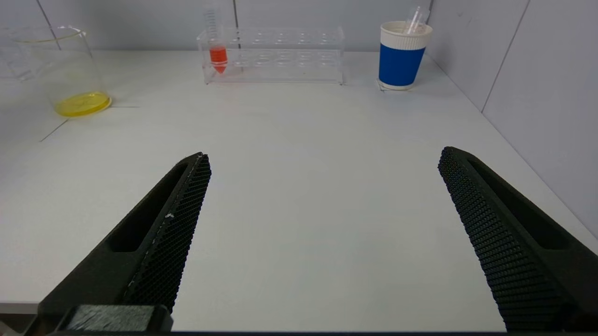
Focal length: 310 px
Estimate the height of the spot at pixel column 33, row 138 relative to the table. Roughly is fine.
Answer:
0 cm
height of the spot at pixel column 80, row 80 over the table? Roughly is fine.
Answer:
5 cm
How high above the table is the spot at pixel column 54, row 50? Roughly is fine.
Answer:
9 cm
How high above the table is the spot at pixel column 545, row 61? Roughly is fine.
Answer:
10 cm
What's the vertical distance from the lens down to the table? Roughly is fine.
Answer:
21 cm
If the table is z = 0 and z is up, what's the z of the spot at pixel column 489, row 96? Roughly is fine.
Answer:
3 cm
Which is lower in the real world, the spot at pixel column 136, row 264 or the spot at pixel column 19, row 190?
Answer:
the spot at pixel column 19, row 190
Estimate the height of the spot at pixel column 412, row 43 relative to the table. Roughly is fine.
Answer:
8 cm
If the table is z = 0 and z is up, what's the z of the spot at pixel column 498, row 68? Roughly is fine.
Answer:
6 cm
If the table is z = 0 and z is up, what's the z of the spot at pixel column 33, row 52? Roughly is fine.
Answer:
9 cm
